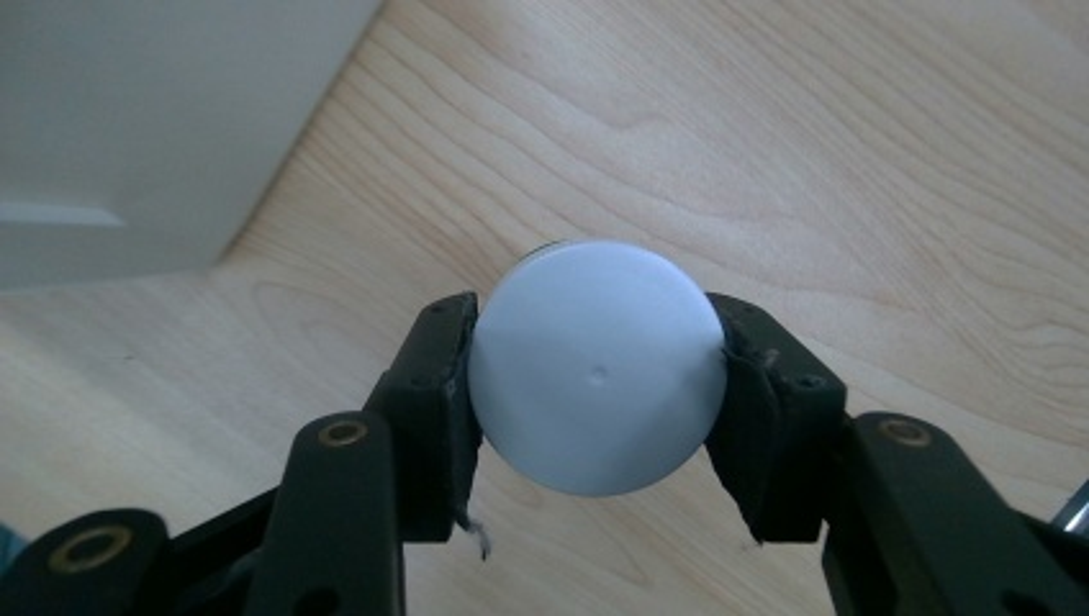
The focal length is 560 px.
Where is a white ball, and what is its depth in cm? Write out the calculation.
Pixel: (599, 340)
Edge pixels: (597, 242), (597, 494)
Size in pixels = 494 - 242 = 252 px
True size ~ 3.9 cm
Depth = focal length * true size / size in pixels = 560 * 3.9 / 252 = 8.7 cm
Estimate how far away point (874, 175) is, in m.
0.184
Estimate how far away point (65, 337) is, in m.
0.191
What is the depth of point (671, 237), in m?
0.186
